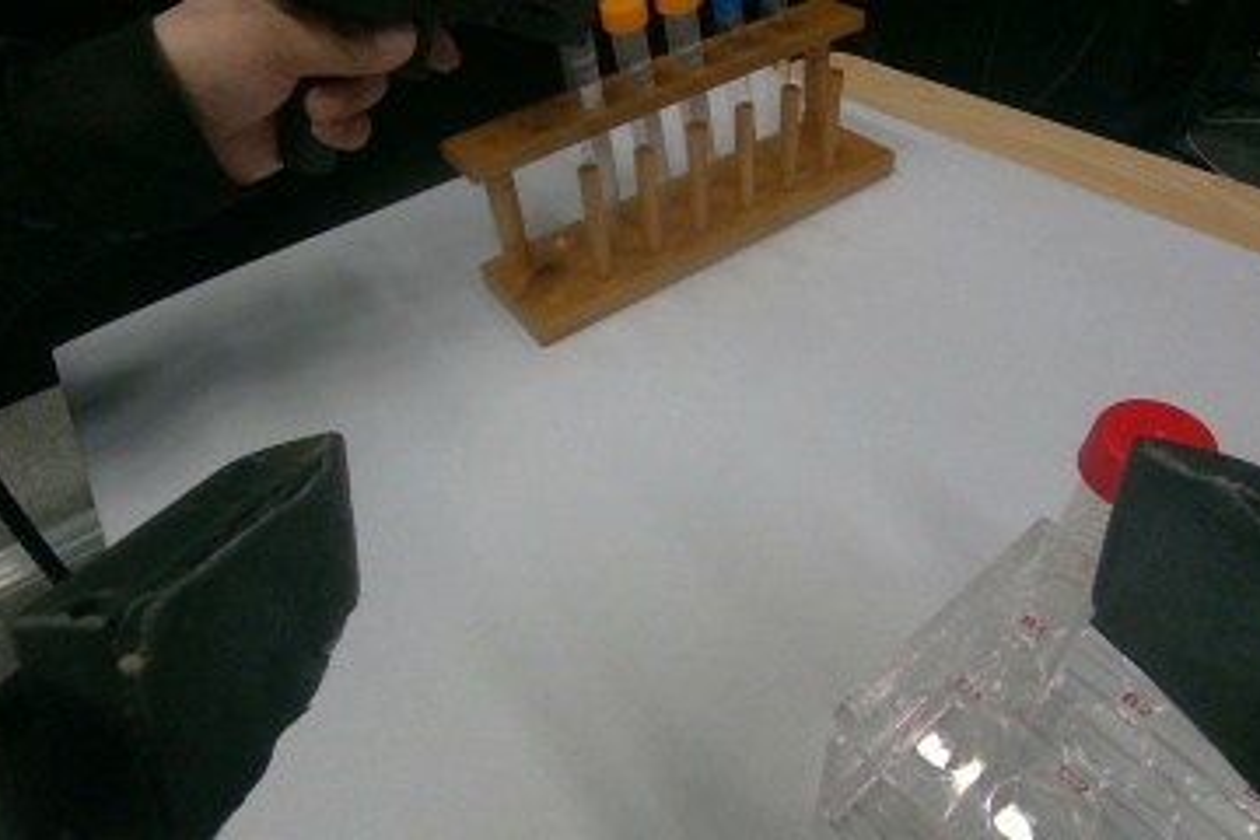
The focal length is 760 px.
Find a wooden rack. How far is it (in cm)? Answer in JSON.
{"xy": [568, 274], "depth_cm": 39.0}
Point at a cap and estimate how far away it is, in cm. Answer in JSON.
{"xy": [1139, 418], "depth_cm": 14.3}
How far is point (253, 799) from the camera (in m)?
0.233
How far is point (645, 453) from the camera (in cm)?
32.0
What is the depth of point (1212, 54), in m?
1.325
